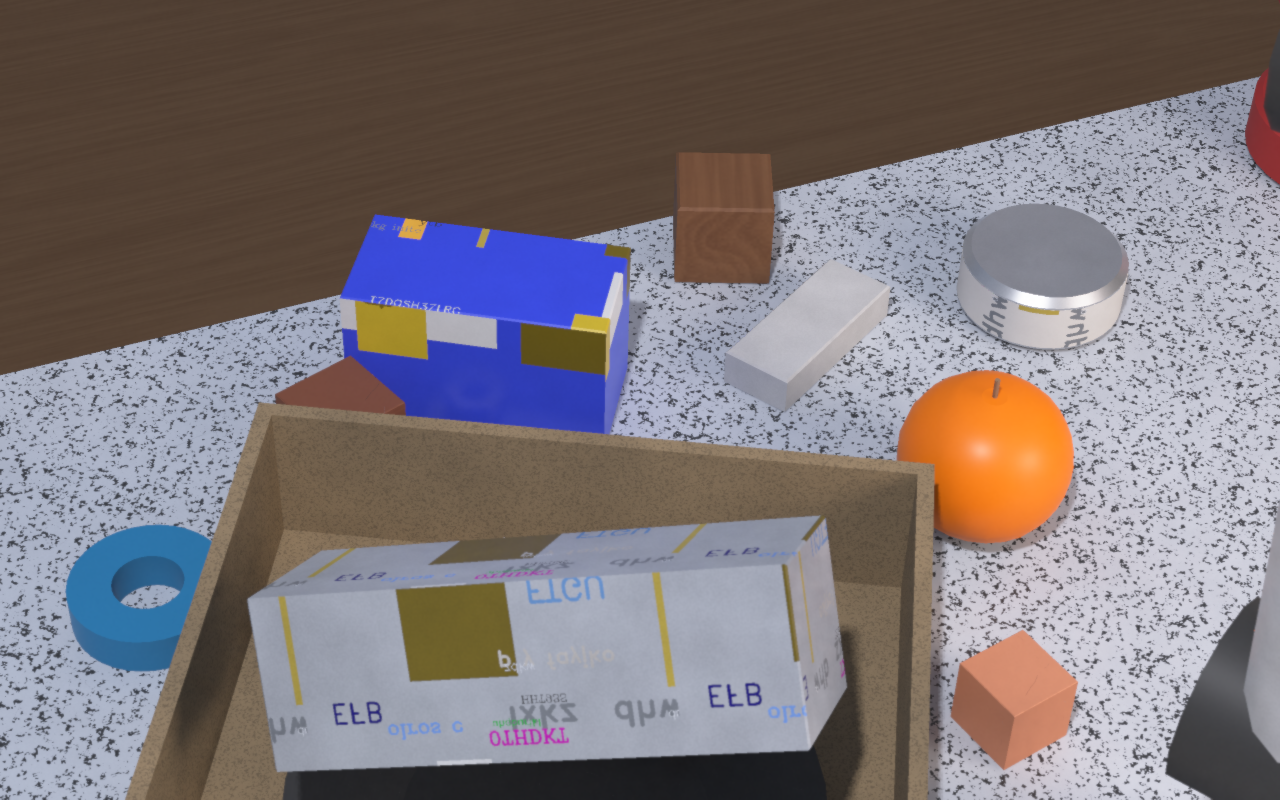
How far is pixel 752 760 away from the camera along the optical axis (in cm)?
98.2

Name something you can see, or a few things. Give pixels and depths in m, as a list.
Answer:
- box (553, 647): 0.859 m

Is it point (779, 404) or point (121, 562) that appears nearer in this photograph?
point (121, 562)

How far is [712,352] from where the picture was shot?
47.14 inches

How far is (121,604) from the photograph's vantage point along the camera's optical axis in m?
1.034

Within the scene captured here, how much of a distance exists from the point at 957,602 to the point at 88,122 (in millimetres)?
1787

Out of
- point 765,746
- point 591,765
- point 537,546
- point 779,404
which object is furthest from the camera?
point 779,404

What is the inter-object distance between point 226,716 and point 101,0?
6.460 feet

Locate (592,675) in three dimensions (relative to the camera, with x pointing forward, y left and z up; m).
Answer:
(0.858, 0.017, -0.100)

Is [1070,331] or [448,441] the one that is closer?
[448,441]

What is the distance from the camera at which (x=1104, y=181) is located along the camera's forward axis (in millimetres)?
1312

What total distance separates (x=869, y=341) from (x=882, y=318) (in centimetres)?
1.8

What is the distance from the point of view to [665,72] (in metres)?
2.740

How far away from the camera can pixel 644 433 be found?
115.2 cm

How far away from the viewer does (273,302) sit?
241.7 centimetres

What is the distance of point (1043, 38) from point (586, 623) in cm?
208.4

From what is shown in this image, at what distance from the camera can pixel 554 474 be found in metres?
1.051

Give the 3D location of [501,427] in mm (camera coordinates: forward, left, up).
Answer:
(1042, 61, -12)
